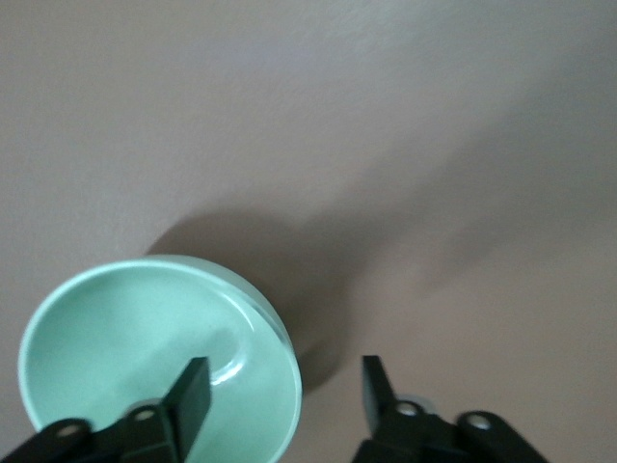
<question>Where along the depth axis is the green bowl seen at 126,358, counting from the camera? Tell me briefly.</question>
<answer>The camera is 209 millimeters from the green bowl seen at 126,358.</answer>
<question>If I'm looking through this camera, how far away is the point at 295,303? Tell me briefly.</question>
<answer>Looks like 225 millimeters.</answer>
